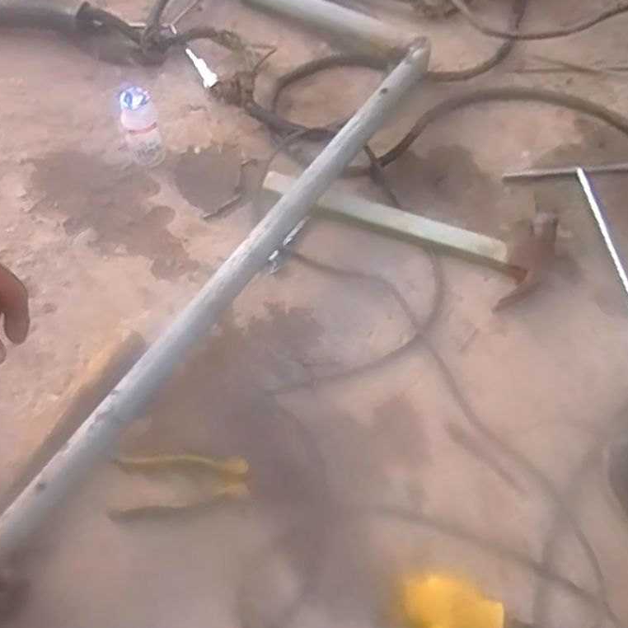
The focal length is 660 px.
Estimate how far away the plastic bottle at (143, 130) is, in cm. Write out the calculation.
Edges: (131, 85), (147, 165)
Real size ≈ 9.7 cm
Size in the image = √((147 - 131)² + (165 - 85)²) = 82 px
Distance = focal length · real size / size in the image = 660 · 9.7 / 82 = 78.1 cm
